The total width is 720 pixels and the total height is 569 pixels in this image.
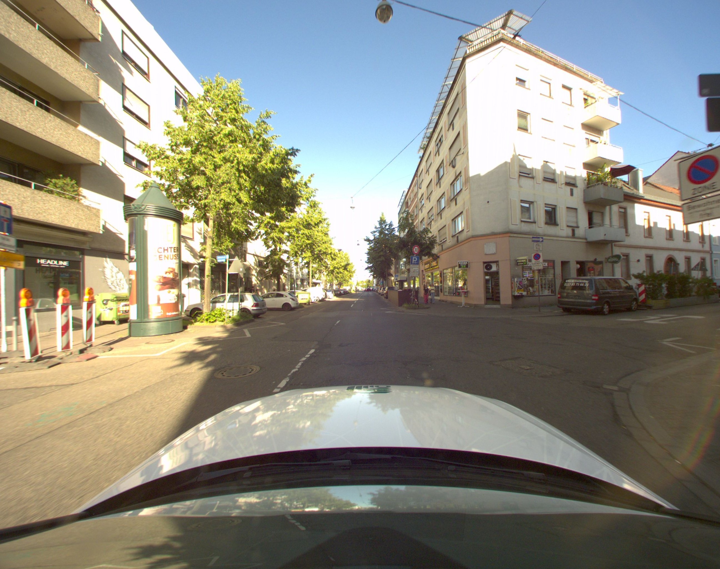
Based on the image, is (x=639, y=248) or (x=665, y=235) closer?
(x=639, y=248)

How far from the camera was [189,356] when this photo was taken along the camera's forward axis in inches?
249

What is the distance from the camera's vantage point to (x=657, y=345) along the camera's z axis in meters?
6.77

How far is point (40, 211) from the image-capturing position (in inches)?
378

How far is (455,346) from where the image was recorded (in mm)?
6980

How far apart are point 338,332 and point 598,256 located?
21.0 m

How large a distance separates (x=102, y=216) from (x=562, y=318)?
21211 millimetres

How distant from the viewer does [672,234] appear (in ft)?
80.7

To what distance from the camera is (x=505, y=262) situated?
16361 mm

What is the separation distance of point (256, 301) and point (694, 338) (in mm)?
17203

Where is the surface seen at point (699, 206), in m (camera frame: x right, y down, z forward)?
(4.69, -1.05, 3.79)

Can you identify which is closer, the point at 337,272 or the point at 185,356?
the point at 185,356

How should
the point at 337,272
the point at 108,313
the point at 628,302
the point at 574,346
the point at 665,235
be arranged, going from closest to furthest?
the point at 574,346
the point at 108,313
the point at 628,302
the point at 665,235
the point at 337,272

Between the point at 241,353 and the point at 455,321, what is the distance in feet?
29.6

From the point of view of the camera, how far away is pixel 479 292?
16.8m

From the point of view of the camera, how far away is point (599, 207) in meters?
20.1

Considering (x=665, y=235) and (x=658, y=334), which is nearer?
(x=658, y=334)

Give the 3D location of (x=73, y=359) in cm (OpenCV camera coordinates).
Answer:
(-657, 170, 606)

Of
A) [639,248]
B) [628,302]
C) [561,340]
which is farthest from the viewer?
[639,248]

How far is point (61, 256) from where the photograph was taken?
39.5 feet

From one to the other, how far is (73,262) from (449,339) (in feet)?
50.2

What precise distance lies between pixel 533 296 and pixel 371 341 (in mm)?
13637

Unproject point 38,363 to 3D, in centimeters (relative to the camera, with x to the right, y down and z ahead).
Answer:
(-682, 166, 562)
